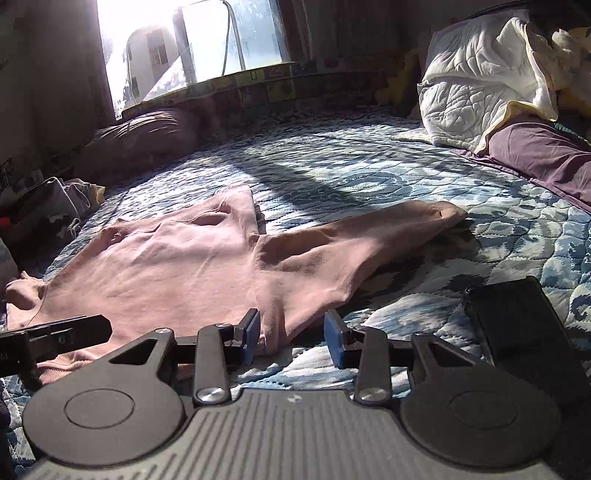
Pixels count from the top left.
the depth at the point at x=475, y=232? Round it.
About 0.25 metres.

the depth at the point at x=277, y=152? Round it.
About 0.83 metres.

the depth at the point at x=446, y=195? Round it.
About 0.36 metres.

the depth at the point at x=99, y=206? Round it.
About 0.77 metres.

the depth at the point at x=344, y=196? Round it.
About 0.41 metres.

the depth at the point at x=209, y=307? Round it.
About 0.23 metres.

